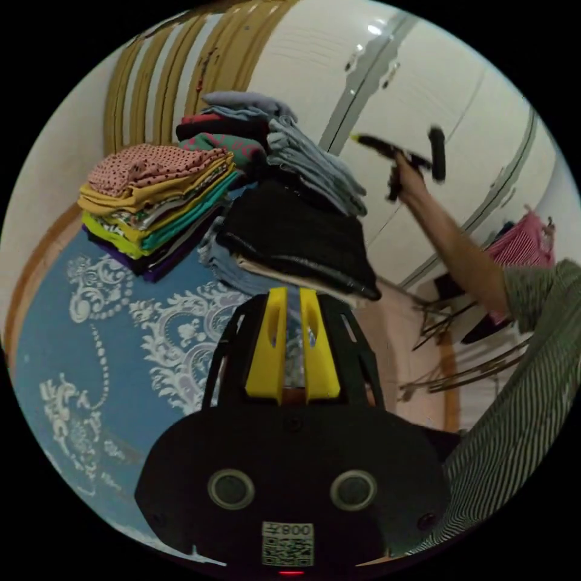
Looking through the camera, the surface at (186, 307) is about 40.9 centimetres away.
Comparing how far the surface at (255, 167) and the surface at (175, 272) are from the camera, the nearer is the surface at (175, 272).
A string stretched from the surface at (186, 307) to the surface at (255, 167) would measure 68.5 centimetres.
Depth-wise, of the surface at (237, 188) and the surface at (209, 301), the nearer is the surface at (209, 301).
